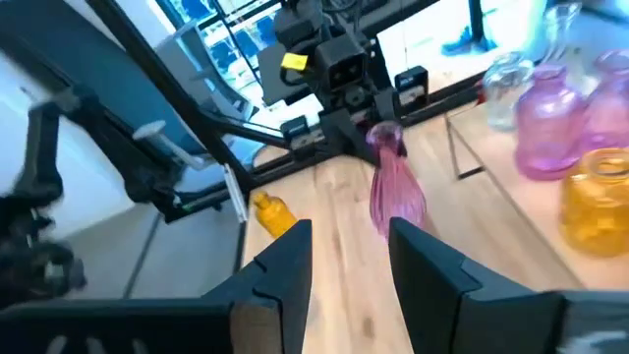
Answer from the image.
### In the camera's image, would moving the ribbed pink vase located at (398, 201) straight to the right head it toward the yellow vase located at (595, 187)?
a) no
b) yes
b

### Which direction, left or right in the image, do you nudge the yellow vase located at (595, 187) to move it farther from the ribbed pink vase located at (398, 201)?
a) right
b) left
a

